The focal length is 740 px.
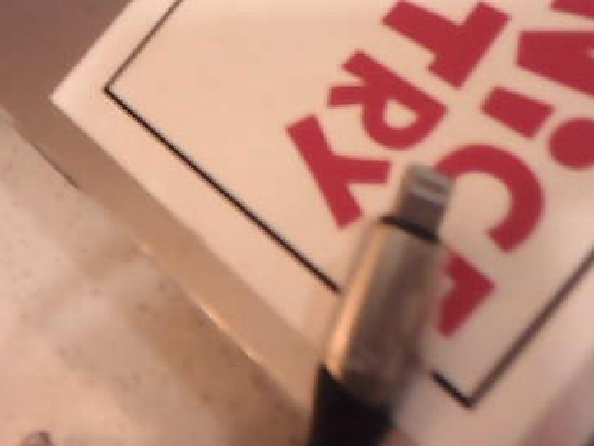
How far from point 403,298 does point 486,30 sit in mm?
39

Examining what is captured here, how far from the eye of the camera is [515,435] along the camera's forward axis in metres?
0.084

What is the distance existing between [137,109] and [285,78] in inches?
1.01

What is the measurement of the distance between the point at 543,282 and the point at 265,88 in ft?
0.158

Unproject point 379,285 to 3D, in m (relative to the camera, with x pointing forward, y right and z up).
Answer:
(0.089, 0.010, -0.007)

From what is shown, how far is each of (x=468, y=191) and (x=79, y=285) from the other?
0.254ft

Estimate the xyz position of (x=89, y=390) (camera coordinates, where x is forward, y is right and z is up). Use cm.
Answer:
(13.0, -3.6, -2.9)

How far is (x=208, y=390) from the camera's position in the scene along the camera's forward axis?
0.122 metres

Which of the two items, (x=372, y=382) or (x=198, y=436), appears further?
(x=198, y=436)

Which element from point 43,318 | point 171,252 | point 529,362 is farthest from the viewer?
point 43,318

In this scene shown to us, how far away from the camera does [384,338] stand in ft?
0.285

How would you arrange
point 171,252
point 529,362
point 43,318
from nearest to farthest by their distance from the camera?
1. point 529,362
2. point 171,252
3. point 43,318

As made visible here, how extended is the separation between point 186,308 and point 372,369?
1.99 inches

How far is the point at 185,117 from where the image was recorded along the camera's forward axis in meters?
0.114

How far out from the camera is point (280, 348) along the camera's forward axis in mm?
96

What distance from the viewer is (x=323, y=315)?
96 mm

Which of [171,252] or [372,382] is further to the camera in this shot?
[171,252]

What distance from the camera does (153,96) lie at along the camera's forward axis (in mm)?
118

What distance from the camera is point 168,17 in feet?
0.402

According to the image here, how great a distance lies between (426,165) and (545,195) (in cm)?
1.5

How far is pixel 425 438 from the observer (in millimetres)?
87

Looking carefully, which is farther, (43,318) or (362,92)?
(43,318)

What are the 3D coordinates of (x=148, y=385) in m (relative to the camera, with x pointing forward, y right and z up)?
(0.126, -0.025, -0.027)
